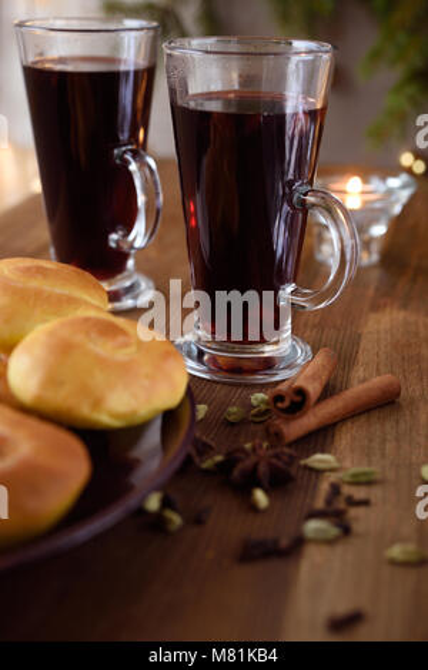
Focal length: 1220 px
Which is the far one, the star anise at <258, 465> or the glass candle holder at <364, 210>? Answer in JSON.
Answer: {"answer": "glass candle holder"}
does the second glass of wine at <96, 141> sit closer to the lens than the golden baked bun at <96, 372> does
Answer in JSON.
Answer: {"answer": false}
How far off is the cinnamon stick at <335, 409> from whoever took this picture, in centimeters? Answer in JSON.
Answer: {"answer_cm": 51.2}
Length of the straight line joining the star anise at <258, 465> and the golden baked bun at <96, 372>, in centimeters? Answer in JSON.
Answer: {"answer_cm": 7.2}
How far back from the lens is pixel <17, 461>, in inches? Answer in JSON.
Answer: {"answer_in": 16.1}
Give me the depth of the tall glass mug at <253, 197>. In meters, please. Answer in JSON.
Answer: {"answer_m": 0.541}
